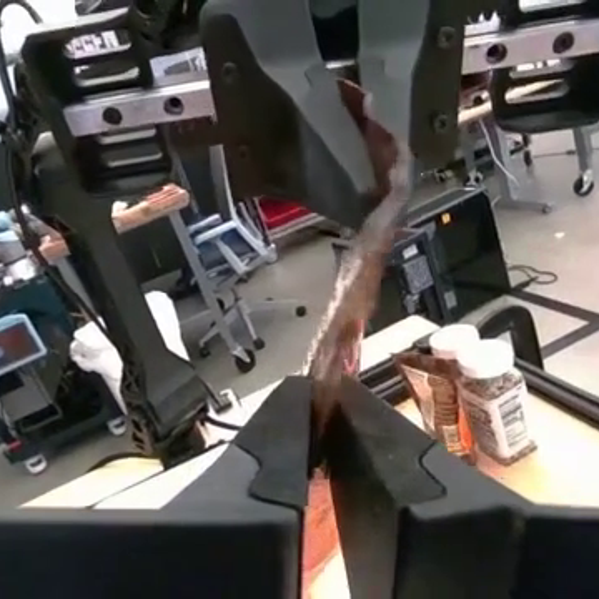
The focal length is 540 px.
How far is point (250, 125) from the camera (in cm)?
15.9
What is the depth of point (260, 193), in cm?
17.5
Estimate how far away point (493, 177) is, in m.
3.955
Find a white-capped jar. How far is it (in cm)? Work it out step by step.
Pixel: (491, 390)
Opposite edges: (474, 344), (517, 458)
Span in pixels = sqrt((517 - 474)**2 + (458 - 344)**2) = 122 px
True span ~ 11.1 cm
Distance = focal length * true span / span in pixels = 540 * 11.1 / 122 = 49.1 cm
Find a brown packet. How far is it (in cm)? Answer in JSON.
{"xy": [430, 381], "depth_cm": 48.5}
